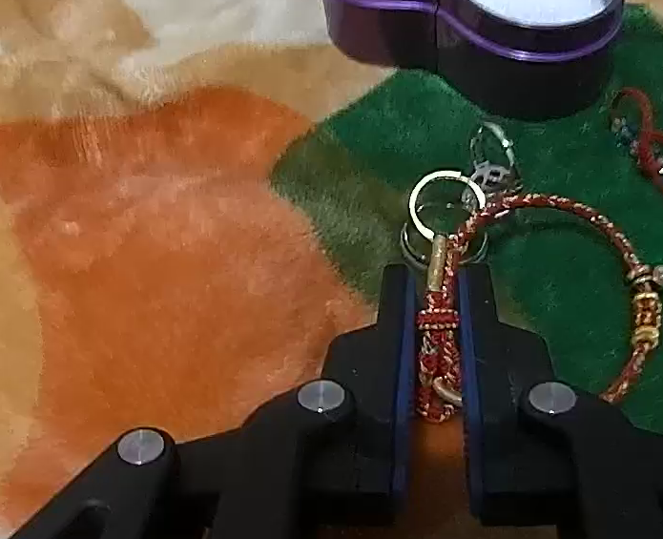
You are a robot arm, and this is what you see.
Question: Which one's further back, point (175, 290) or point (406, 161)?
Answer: point (406, 161)

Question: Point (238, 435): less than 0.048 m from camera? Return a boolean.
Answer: false

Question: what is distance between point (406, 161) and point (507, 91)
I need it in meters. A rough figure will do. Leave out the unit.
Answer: 0.04

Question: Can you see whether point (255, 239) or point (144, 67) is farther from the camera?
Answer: point (144, 67)

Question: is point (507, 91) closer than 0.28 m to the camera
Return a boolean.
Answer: true

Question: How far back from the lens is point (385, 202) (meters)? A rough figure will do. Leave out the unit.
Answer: 0.15

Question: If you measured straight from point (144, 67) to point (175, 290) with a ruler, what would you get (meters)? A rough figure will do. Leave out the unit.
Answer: 0.10

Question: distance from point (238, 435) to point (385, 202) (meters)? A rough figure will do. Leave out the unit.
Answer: 0.09

